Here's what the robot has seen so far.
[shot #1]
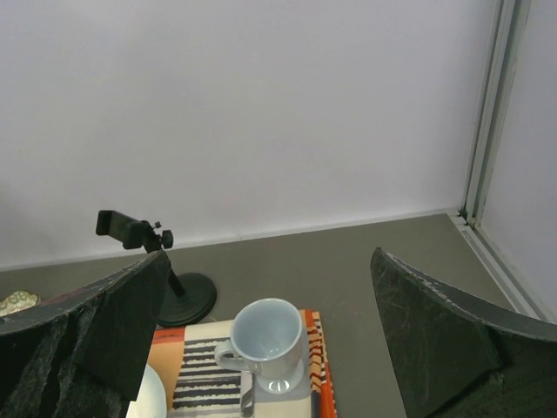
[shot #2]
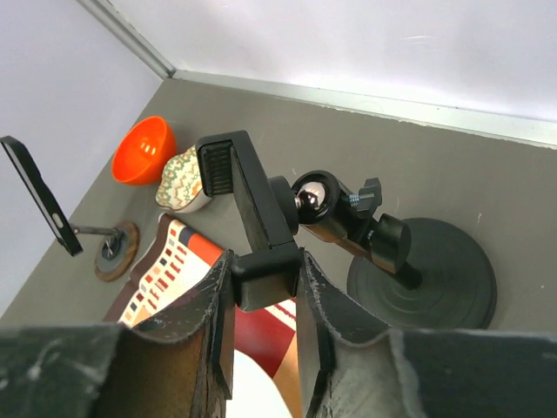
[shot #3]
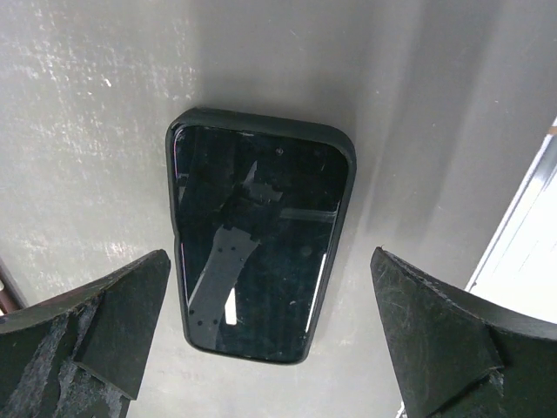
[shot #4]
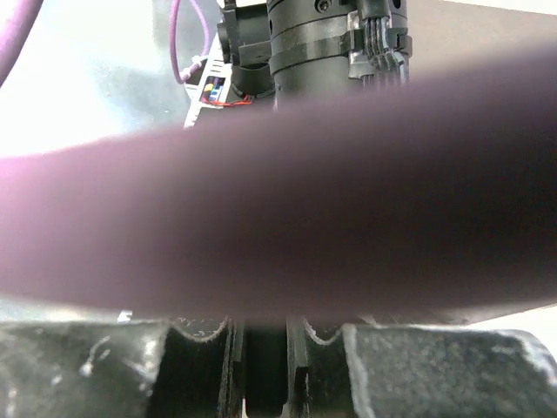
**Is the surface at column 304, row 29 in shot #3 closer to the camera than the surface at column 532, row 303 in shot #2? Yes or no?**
Yes

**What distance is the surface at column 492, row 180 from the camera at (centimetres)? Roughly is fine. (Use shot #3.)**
14 cm

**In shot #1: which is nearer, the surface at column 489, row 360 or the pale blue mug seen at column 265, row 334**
The surface at column 489, row 360

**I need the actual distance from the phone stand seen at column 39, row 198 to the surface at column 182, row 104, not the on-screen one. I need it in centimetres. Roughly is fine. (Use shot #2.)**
29 cm

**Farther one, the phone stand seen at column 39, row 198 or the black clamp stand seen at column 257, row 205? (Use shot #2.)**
The phone stand

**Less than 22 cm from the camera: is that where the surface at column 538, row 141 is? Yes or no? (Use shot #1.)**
No

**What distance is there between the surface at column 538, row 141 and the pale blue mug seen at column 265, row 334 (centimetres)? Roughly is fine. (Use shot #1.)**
47 cm

